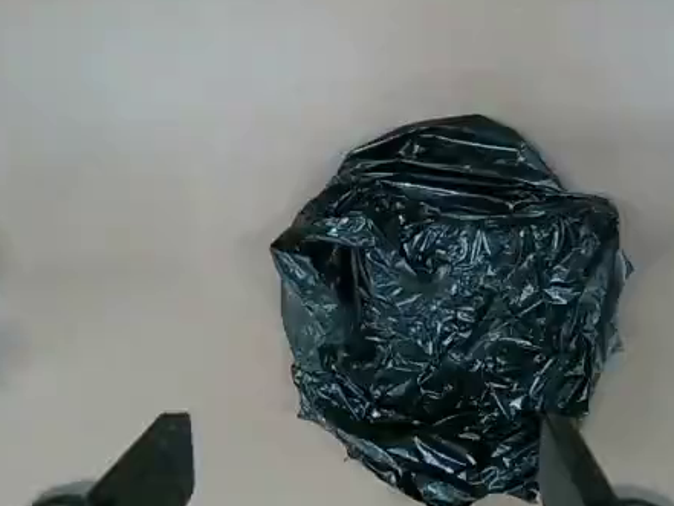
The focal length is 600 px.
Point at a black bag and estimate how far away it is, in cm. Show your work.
Position in the image: (454, 282)
Edge pixels: (314, 200), (585, 411)
Size in the image = √((585 − 314)² + (411 − 200)²) = 343 px
Actual size ≈ 33.0 cm
Distance from the camera = focal length × actual size ÷ size in the image = 600 × 33.0 ÷ 343 = 57.7 cm
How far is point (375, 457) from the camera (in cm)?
58.7
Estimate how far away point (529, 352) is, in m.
0.600
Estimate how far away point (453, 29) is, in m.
0.547
